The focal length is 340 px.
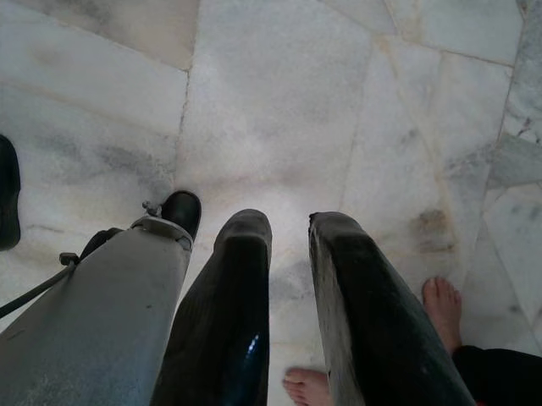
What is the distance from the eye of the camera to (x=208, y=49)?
23.50 inches

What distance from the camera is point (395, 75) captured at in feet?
2.137

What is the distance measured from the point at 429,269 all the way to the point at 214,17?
2.144ft

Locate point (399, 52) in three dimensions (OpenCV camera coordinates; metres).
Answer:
(0.242, -0.270, 0.645)

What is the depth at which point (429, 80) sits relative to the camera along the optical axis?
0.665 metres

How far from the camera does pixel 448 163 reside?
70.0 centimetres

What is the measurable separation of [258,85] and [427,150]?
361mm

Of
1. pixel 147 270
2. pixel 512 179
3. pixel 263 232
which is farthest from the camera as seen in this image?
pixel 512 179

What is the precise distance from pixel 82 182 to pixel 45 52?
219 millimetres

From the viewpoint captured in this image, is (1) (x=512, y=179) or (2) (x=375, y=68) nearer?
(2) (x=375, y=68)

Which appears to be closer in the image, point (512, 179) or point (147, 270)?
point (147, 270)

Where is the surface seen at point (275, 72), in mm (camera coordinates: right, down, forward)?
(7, -223, 618)

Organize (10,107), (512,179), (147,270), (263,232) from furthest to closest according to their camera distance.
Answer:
(512,179)
(10,107)
(147,270)
(263,232)

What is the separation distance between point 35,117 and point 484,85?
840 mm

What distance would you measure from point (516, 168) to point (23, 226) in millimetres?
976

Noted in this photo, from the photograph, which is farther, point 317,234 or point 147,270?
point 147,270

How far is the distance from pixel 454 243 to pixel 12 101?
2.872 feet

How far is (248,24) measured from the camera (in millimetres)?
599

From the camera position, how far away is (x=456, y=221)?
0.722 meters

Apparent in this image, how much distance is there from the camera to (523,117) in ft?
2.353

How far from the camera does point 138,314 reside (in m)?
0.168

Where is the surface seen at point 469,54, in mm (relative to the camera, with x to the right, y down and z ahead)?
(390, -277, 670)

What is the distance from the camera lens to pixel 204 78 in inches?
23.74
